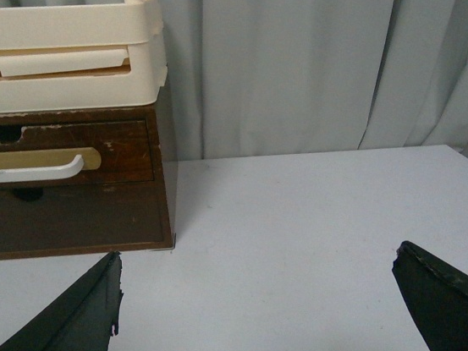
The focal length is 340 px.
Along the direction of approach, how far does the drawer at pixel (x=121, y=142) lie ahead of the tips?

11.1 in.

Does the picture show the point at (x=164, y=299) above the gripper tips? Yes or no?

No.

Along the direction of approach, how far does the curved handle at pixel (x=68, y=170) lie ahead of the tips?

9.8 in.

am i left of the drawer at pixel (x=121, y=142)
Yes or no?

No.

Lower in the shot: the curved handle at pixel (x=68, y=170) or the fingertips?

The fingertips.

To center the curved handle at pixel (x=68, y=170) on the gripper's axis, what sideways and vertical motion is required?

6.8 in to the left; 4.3 in down.

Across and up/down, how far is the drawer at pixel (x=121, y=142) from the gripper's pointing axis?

4.7 in to the left; 3.5 in down.

